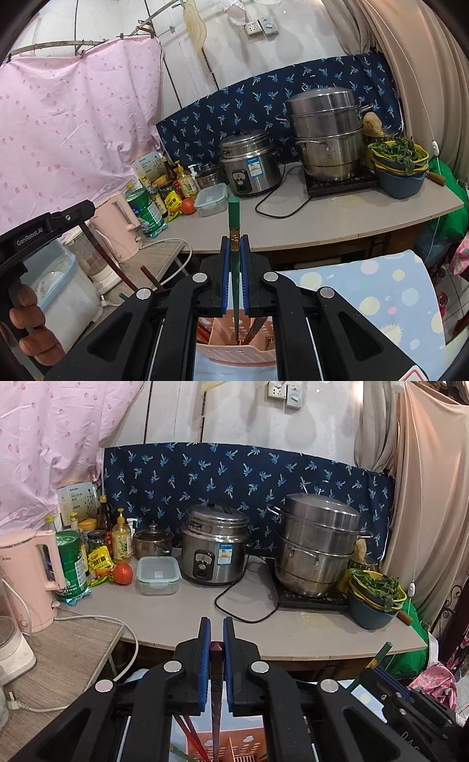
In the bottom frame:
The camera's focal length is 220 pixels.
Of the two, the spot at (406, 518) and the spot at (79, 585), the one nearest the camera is the spot at (79, 585).
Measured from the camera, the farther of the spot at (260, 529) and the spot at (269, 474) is the spot at (260, 529).
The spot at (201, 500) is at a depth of 96.0cm.
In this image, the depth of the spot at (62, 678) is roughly 31.7cm.
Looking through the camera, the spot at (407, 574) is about 89.1cm away.
